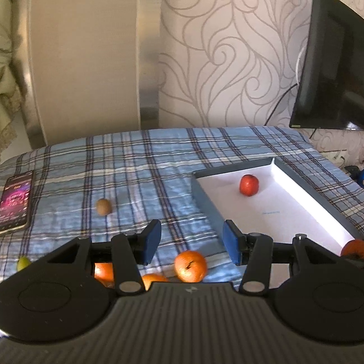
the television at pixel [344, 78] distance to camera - 55.1 centimeters.
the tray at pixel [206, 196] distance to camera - 27.7 centimeters.
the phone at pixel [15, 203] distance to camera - 28.7 centimeters.
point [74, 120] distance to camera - 49.2 centimeters.
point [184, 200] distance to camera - 32.9 centimeters.
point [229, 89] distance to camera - 59.7 centimeters.
